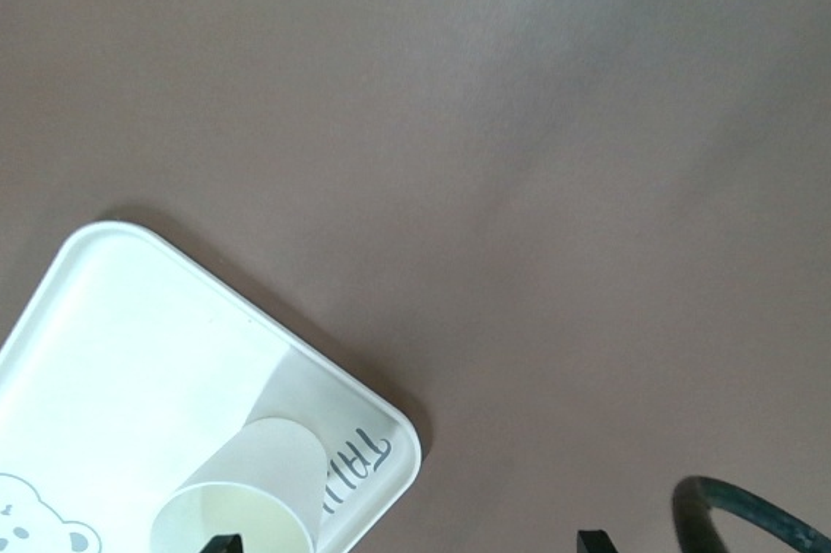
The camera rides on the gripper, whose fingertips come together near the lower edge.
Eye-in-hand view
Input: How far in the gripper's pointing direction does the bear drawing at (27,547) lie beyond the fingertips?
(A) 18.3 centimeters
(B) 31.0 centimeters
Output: (A)
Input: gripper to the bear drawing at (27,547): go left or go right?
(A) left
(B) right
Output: (A)
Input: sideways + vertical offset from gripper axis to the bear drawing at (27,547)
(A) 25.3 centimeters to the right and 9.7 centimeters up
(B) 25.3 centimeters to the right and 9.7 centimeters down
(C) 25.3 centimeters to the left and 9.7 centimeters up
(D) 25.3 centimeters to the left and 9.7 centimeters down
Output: (D)
